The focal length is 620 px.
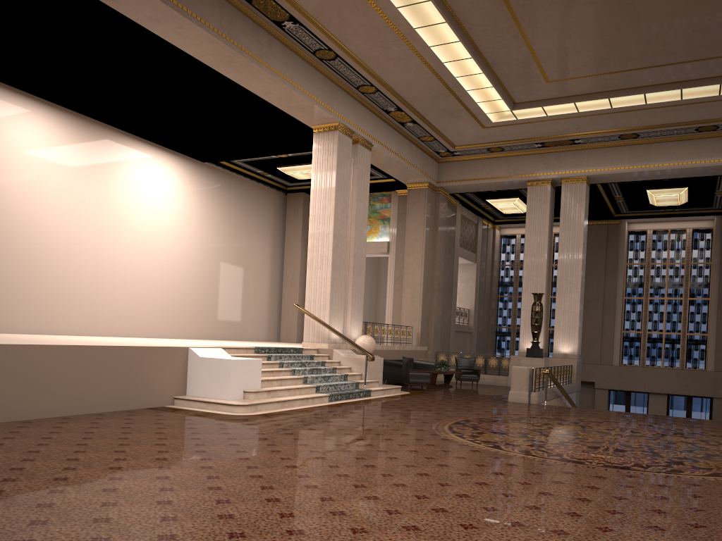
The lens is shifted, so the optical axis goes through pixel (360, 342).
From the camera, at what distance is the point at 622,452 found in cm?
777

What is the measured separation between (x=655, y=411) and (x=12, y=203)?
21767mm

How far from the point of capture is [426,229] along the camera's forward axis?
19942 millimetres

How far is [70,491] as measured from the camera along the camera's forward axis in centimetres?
466

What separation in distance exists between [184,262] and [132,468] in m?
13.7

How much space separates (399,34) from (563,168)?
26.7 ft

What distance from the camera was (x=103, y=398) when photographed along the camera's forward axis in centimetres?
897

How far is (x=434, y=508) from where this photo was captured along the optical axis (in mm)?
4680

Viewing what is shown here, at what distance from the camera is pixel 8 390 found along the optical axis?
7.71m

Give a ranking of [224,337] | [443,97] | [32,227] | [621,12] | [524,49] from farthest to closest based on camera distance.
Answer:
[224,337] → [443,97] → [32,227] → [524,49] → [621,12]

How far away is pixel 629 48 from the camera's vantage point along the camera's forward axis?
1265 cm

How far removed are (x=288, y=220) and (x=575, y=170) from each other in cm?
987

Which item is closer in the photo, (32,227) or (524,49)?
(524,49)

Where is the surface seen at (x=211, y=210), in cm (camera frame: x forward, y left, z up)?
(1927, 463, 406)

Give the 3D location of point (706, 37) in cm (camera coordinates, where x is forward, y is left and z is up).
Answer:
(1208, -671, 592)

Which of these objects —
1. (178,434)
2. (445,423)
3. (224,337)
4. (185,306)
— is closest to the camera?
(178,434)

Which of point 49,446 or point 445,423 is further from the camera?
point 445,423

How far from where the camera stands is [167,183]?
1761 cm

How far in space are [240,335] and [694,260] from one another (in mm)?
17078

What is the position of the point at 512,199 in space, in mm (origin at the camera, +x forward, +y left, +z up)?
(21928, -5339, 5043)

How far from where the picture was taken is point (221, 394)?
1010 centimetres

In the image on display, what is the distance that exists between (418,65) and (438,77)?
77 cm

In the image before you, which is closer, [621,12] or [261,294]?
[621,12]
